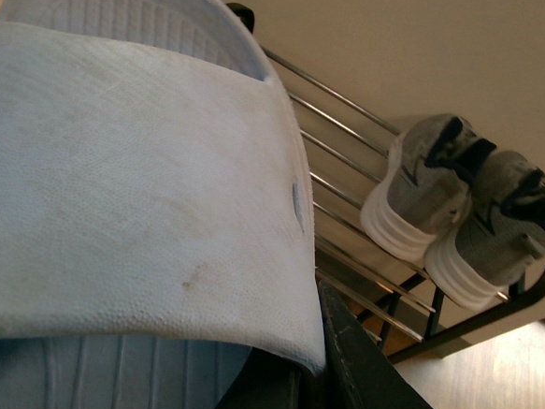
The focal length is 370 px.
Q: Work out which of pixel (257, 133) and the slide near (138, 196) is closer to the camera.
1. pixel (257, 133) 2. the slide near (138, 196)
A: 2
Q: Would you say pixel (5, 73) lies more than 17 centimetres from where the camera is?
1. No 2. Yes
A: 1
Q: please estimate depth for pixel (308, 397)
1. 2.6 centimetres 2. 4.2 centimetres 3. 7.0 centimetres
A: 3
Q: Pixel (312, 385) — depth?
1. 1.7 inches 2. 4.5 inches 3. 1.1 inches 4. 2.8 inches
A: 4
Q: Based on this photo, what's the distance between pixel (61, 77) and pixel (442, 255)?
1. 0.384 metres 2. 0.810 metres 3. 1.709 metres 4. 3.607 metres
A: 1
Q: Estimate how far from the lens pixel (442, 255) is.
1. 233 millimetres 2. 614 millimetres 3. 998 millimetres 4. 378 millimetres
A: 4
